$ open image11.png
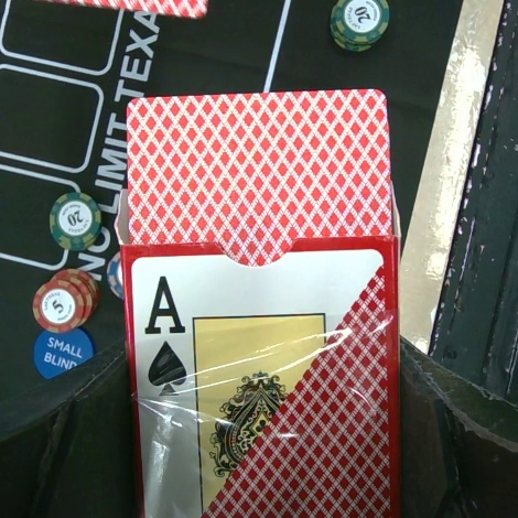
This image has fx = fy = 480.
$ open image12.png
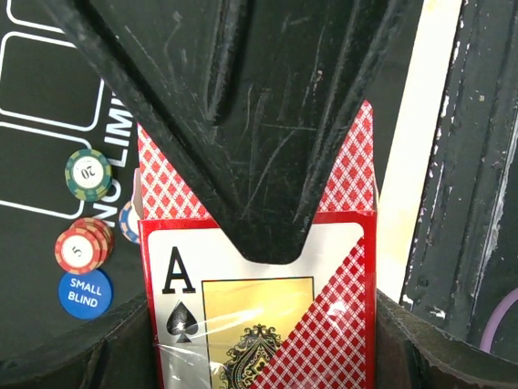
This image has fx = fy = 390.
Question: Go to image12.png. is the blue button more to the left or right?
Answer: left

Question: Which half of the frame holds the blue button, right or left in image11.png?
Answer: left

